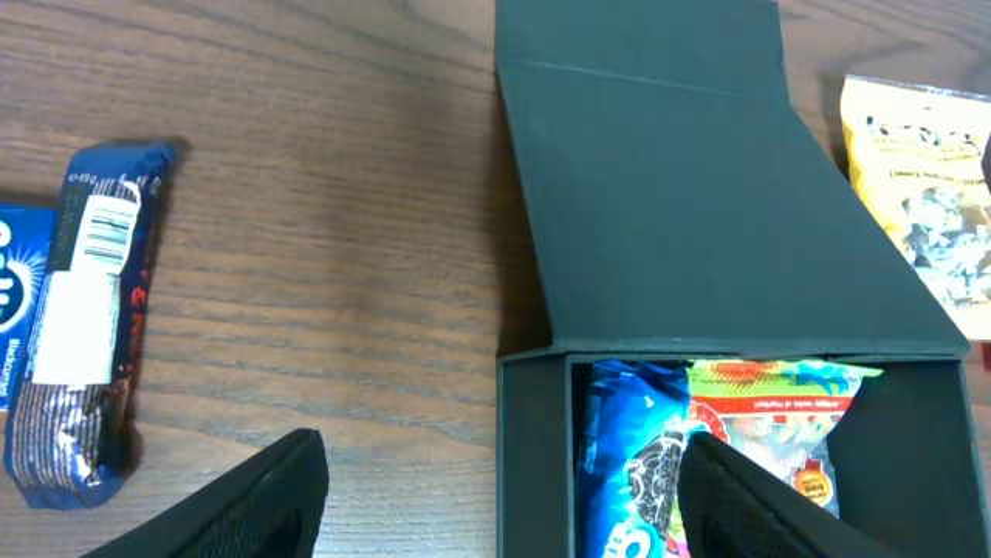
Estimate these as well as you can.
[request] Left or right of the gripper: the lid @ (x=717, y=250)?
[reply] Right, as far as I can tell.
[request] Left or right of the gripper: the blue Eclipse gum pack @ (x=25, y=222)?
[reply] Left, as far as I can tell.
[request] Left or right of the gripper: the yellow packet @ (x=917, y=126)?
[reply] Right, as far as I can tell.
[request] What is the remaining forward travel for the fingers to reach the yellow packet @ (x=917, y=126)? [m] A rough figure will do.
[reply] Roughly 0.26 metres.
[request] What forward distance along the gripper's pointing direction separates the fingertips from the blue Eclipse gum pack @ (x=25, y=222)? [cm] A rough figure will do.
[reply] Something like 11 centimetres.
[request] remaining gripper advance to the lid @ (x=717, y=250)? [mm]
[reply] Looks like 134 millimetres.
